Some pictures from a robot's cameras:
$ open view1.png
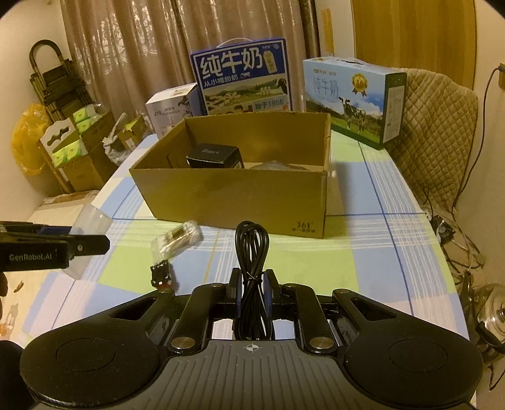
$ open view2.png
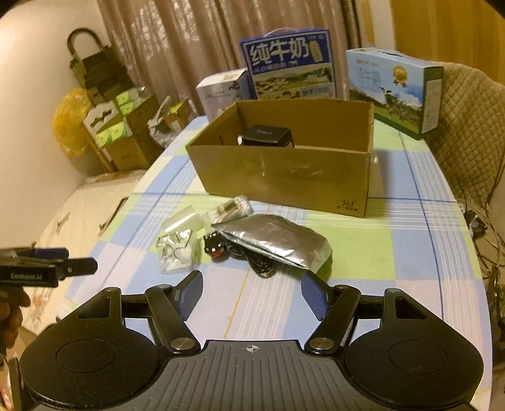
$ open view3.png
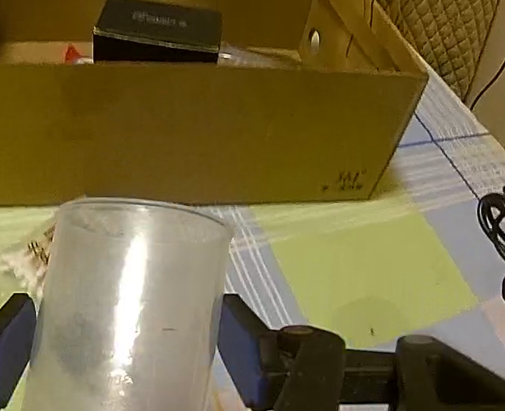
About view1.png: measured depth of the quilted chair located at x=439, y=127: 22.5in.
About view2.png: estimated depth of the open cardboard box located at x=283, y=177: 15.1in.
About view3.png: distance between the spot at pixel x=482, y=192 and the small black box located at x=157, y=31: 13.5in.
